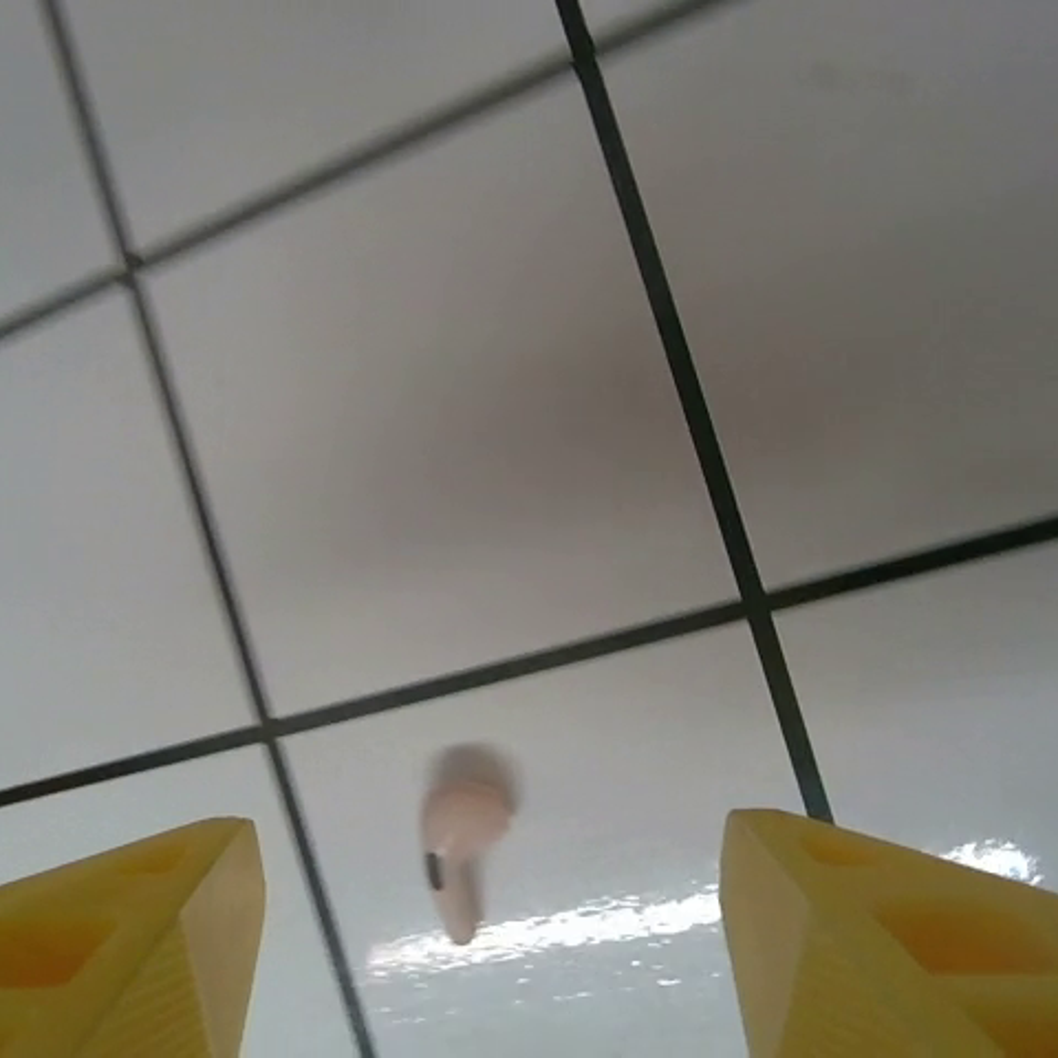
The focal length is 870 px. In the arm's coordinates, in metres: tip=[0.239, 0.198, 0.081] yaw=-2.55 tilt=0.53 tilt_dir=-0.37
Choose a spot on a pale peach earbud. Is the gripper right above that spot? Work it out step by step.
Pale peach earbud: at (463, 814)
Going straight down, the gripper lands at: (606, 711)
Gap right in the picture ≈ -0.027 m
Gap up in the picture ≈ -0.020 m
Picture right, in the arm's axes = (cos(yaw), sin(yaw)) = (cos(-2.55), sin(-2.55)) = (-0.830, -0.558)
Picture up, in the arm's axes = (-sin(yaw), cos(yaw)) = (0.558, -0.830)
Move = gap right * picture right + gap up * picture up = -0.027 * (-0.830, -0.558) + (-0.020) * (0.558, -0.830) = (0.011, 0.032) m
New position = tip + move = (0.239, 0.198) + (0.011, 0.032) = (0.250, 0.230) m
Length of the move = sqrt(0.011^2 + 0.032^2) = 0.034 m
Lined up (within 0.02 m)? 0.034 >= 0.02, so no
